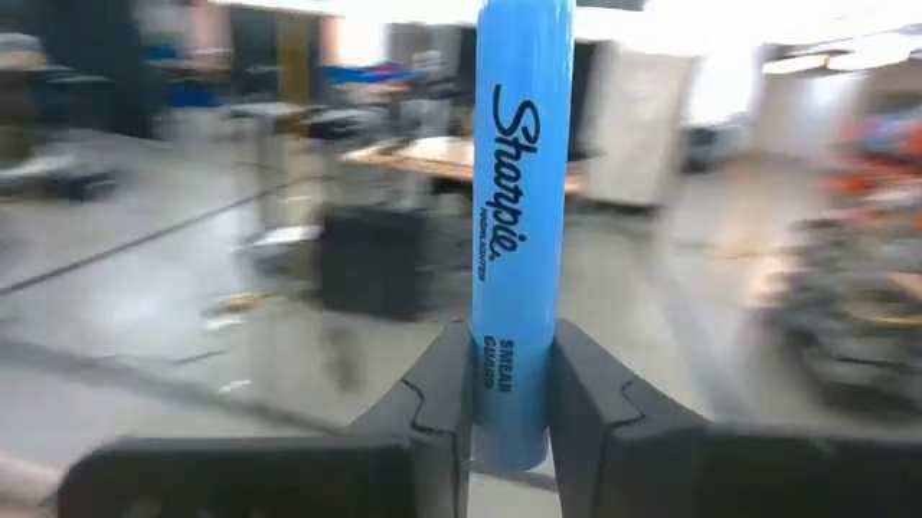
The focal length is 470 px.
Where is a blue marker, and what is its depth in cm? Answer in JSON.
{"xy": [523, 26], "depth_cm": 7.6}
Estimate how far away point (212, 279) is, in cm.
285.1
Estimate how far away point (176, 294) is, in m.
2.640
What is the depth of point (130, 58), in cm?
418.0
